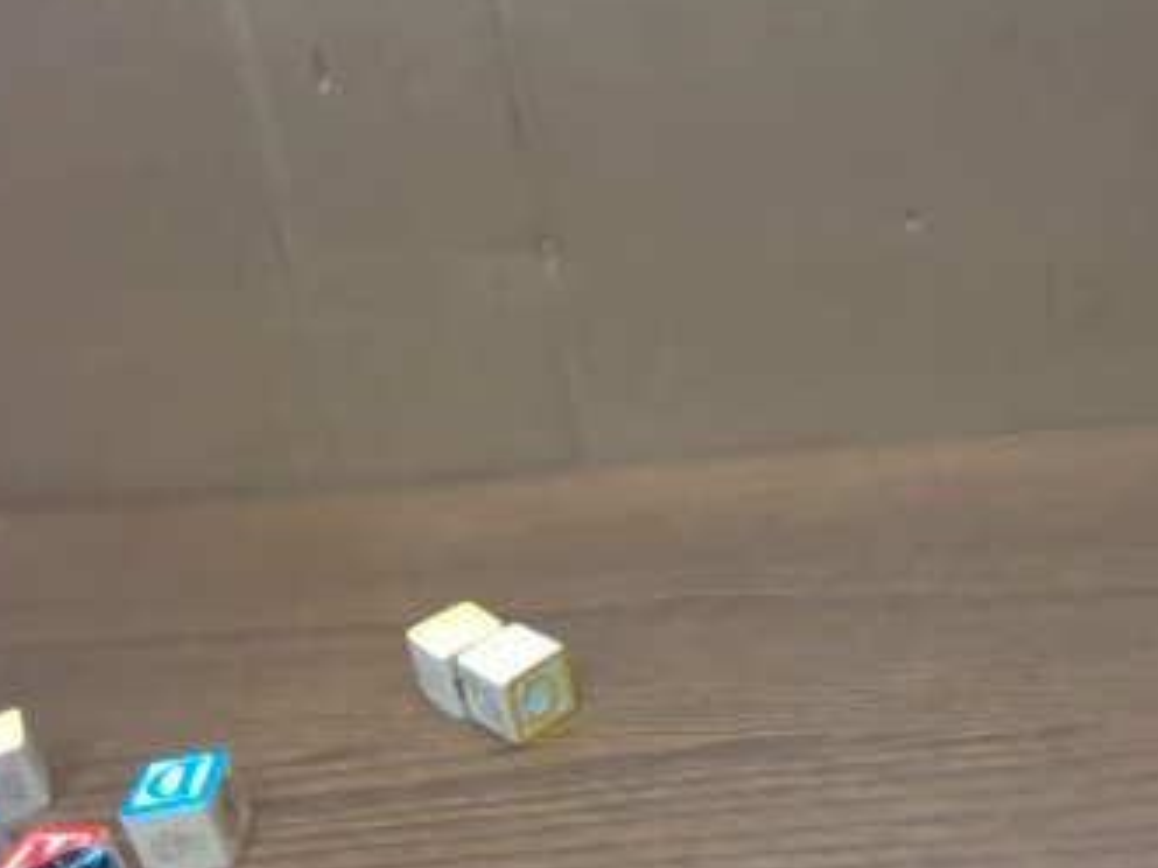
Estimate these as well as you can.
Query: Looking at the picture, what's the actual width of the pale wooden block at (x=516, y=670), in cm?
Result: 4.4
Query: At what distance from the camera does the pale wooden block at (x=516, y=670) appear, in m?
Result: 0.424
